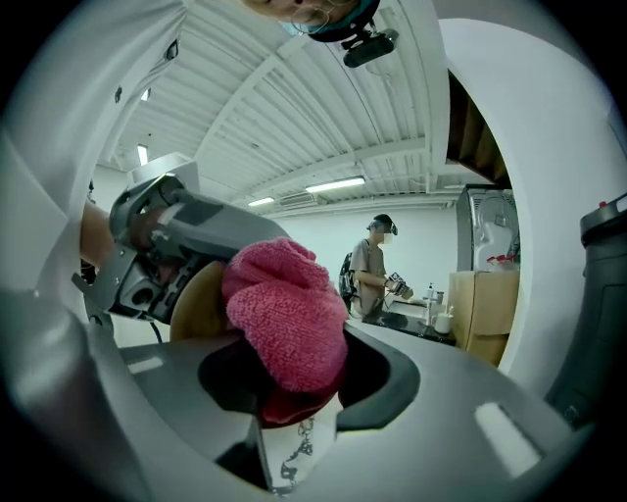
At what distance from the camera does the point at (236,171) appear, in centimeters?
303.8
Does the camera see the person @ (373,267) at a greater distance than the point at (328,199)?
No
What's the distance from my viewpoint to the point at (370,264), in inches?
47.2
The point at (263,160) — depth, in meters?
2.641
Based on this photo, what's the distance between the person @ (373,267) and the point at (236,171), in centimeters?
356.4
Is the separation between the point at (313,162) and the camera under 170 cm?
No
